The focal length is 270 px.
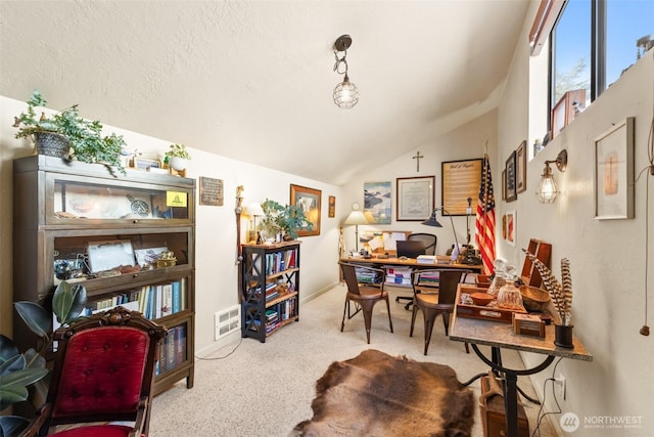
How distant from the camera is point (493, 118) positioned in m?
4.46

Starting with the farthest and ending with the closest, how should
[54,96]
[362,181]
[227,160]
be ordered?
[362,181] > [227,160] > [54,96]

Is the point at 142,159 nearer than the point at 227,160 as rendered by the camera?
Yes

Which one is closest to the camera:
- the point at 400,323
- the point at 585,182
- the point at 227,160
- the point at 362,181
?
the point at 585,182

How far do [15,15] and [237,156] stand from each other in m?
1.75

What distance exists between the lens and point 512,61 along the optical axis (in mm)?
2963

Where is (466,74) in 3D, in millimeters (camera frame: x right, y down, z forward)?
(1543, -1594, 2965)

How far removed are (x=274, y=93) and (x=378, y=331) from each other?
2786 mm

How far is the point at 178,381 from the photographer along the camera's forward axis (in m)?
2.07

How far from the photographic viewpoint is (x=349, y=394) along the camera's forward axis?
6.64ft

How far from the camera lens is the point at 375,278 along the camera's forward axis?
12.6ft

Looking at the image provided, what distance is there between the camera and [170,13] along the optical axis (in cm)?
142

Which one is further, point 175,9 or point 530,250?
point 530,250

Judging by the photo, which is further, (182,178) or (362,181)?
(362,181)

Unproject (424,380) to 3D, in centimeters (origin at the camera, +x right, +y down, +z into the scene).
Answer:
(81, 134, 222)

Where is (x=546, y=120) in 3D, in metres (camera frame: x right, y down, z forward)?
(1.83, -0.82, 2.23)

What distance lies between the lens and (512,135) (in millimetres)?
3094

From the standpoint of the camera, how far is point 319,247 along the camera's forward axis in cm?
472

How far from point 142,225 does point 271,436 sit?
1588mm

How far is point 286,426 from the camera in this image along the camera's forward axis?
171cm

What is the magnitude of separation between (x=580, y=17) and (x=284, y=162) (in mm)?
2821

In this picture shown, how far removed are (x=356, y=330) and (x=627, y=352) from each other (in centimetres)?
253

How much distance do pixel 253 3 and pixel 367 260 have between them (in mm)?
2985
